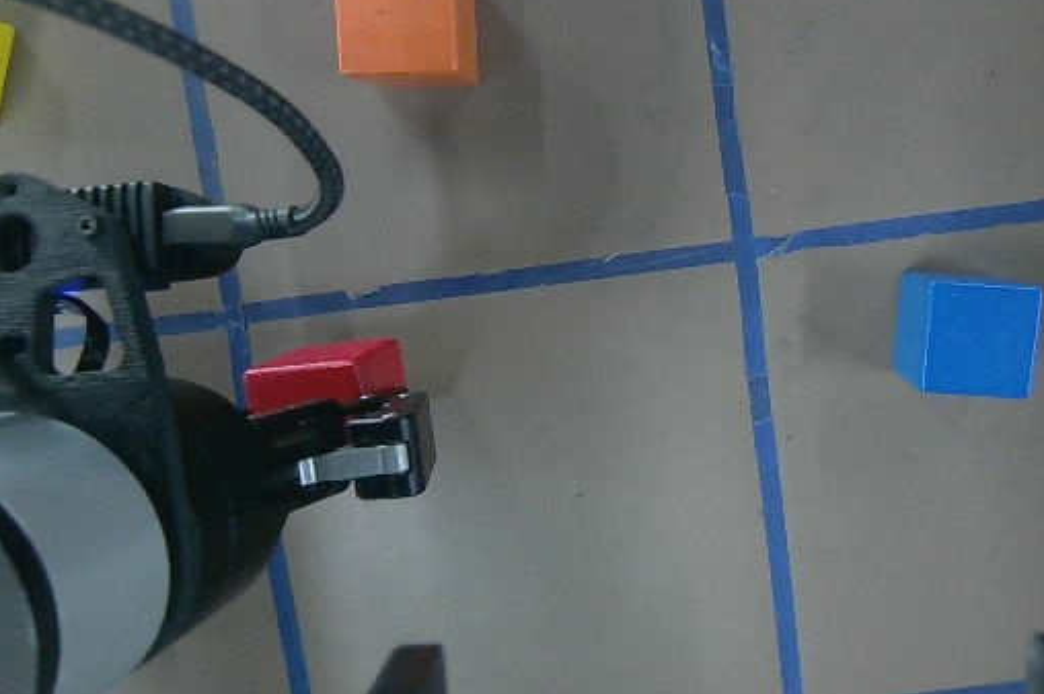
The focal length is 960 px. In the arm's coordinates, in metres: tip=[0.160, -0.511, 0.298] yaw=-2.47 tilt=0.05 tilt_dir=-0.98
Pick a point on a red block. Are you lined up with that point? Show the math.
Red block: at (348, 372)
Spot straight below the gripper: (685, 398)
Offset right in the image ~ -0.137 m
Offset up in the image ~ 0.025 m
Image right, in the arm's axes = (cos(yaw), sin(yaw)) = (cos(-2.47), sin(-2.47)) = (-0.783, -0.622)
Image up, in the arm's axes = (-sin(yaw), cos(yaw)) = (0.622, -0.783)
Move = offset right * image right + offset up * image up = -0.137 * (-0.783, -0.622) + 0.025 * (0.622, -0.783) = (0.123, 0.066) m
Goal = tip + move = (0.160, -0.511) + (0.123, 0.066) = (0.283, -0.445) m
Distance to move = sqrt(0.123**2 + 0.066**2) = 0.140 m
Lined up (within 0.02 m)? 0.140 >= 0.02, so no
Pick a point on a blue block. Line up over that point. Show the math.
Blue block: at (968, 331)
Spot straight below the gripper: (685, 398)
Offset right in the image ~ 0.119 m
Offset up in the image ~ 0.033 m
Image right, in the arm's axes = (cos(yaw), sin(yaw)) = (cos(-2.47), sin(-2.47)) = (-0.783, -0.622)
Image up, in the arm's axes = (-sin(yaw), cos(yaw)) = (0.622, -0.783)
Move = offset right * image right + offset up * image up = 0.119 * (-0.783, -0.622) + 0.033 * (0.622, -0.783) = (-0.073, -0.100) m
Goal = tip + move = (0.160, -0.511) + (-0.073, -0.100) = (0.087, -0.611) m
Distance to move = sqrt((-0.073)**2 + (-0.100)**2) = 0.124 m
Lined up to begin with (within 0.02 m)? 0.124 >= 0.02, so no
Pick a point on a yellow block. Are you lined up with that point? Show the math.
Yellow block: at (5, 29)
Spot straight below the gripper: (685, 398)
Offset right in the image ~ -0.301 m
Offset up in the image ~ 0.178 m
Image right, in the arm's axes = (cos(yaw), sin(yaw)) = (cos(-2.47), sin(-2.47)) = (-0.783, -0.622)
Image up, in the arm's axes = (-sin(yaw), cos(yaw)) = (0.622, -0.783)
Move = offset right * image right + offset up * image up = -0.301 * (-0.783, -0.622) + 0.178 * (0.622, -0.783) = (0.346, 0.048) m
Goal = tip + move = (0.160, -0.511) + (0.346, 0.048) = (0.506, -0.463) m
Distance to move = sqrt(0.346**2 + 0.048**2) = 0.349 m
Lined up (within 0.02 m)? 0.349 >= 0.02, so no
